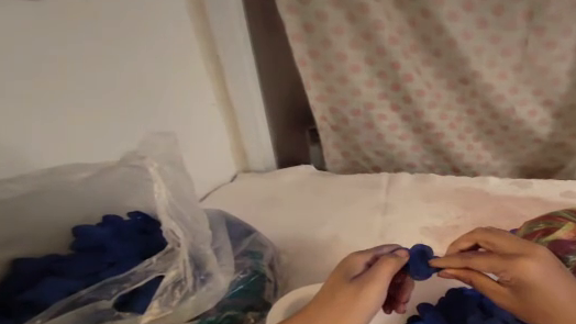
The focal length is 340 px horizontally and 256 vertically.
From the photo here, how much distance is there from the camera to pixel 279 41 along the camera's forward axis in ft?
2.75

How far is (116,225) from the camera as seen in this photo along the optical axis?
1.525ft

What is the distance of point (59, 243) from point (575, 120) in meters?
0.97

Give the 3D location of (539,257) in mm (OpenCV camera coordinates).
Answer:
(161, 81, 182)

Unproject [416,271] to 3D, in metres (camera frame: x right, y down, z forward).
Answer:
(0.092, 0.108, 0.232)

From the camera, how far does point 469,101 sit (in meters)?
0.79

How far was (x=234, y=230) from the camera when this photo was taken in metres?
0.43

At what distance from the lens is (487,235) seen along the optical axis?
0.22 m

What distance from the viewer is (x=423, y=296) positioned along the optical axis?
323 mm

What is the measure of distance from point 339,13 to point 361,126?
29.9 centimetres

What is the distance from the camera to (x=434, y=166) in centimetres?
86.0

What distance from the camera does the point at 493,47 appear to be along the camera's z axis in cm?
69.3

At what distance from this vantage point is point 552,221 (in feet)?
1.13

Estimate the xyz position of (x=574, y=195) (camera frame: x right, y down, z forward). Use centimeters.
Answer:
(57.1, 8.0, 56.3)
